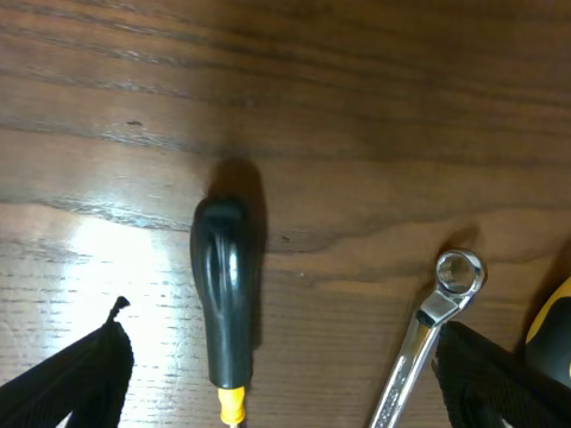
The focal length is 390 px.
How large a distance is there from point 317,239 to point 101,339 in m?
0.090

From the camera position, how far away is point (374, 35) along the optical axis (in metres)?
0.131

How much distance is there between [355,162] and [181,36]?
0.243 feet

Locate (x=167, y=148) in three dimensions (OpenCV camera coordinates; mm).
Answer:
(-41, -23, 135)

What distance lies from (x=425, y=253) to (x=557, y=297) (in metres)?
0.060

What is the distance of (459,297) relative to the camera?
0.507ft

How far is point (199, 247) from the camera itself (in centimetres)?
13.0

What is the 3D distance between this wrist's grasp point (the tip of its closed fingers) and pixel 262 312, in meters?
0.067

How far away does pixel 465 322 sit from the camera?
0.579 ft

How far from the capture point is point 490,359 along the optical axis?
0.245 ft

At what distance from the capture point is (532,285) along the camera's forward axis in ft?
0.573

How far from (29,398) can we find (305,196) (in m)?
0.105

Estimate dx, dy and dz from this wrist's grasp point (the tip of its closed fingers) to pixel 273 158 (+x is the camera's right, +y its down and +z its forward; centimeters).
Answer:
(-0.3, -5.5, 4.6)

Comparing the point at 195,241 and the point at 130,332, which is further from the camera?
the point at 130,332

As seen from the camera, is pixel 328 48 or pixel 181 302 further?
pixel 181 302

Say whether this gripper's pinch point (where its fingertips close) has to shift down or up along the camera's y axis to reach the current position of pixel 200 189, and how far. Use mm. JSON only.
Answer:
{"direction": "up", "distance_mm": 43}

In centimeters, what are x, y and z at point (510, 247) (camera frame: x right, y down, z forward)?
(9.7, 1.5, 16.6)

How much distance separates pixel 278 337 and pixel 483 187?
10.5 cm

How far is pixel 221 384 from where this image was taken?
0.492 ft

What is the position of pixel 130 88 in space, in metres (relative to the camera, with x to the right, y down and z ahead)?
(-0.052, -0.042, 0.127)

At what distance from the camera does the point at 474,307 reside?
0.174 metres

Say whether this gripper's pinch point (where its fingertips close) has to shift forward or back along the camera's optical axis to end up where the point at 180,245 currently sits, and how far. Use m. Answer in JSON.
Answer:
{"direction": "forward", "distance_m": 0.052}

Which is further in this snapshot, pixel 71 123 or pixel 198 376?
pixel 198 376

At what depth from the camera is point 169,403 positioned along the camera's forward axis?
171 millimetres

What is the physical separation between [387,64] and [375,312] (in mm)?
101
